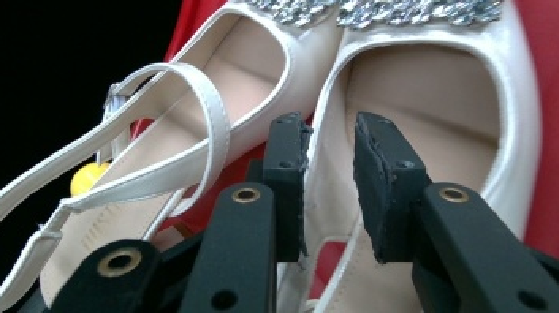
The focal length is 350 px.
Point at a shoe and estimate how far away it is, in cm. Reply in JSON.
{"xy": [434, 71], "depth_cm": 13.7}
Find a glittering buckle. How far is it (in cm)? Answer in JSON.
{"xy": [469, 8], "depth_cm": 11.3}
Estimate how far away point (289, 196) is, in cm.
7.8
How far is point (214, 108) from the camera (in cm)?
13.4
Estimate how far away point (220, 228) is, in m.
0.06
